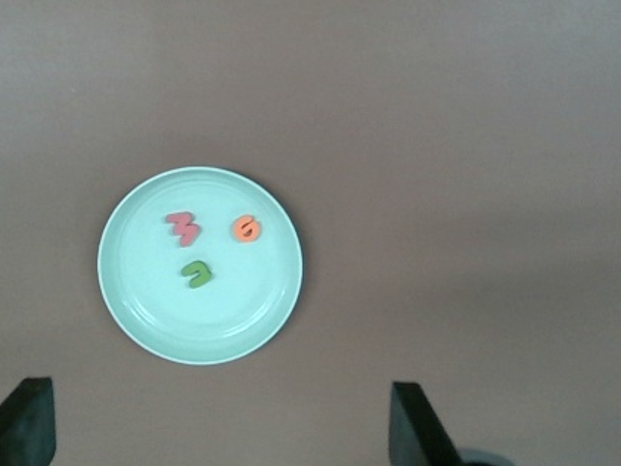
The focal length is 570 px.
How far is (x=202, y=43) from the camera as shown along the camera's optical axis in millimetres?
529

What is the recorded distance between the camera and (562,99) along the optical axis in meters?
0.568

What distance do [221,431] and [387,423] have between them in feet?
0.575

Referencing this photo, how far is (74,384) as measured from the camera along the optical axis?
1.951 ft

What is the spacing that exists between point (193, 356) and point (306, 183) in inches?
8.15

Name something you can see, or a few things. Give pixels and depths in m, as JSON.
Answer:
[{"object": "green plate", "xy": [230, 326], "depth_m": 0.587}]

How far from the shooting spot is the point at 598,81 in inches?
22.30

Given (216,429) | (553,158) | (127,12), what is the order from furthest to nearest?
1. (216,429)
2. (553,158)
3. (127,12)

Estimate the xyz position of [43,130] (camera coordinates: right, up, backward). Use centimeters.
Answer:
(-26.3, 10.0, -53.5)

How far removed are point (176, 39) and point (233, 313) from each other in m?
0.278

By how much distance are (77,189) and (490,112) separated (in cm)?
41.4

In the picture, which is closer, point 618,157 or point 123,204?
point 123,204

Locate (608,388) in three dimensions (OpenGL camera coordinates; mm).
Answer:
(311, -162, -638)

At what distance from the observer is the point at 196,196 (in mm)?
555

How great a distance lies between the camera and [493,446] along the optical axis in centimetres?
64.3

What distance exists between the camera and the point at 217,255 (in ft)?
1.872

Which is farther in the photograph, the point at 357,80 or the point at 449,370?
the point at 449,370

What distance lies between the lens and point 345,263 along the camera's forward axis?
0.587 meters
